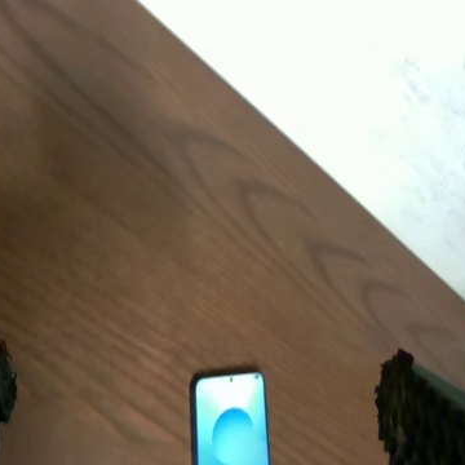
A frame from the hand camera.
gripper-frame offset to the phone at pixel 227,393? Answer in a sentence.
In the end effector's own frame, reaching the phone at pixel 227,393 takes a move of 1.1 inches to the right, 8.2 inches down and 7.5 inches forward.
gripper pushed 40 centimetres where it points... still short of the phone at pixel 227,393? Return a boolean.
false
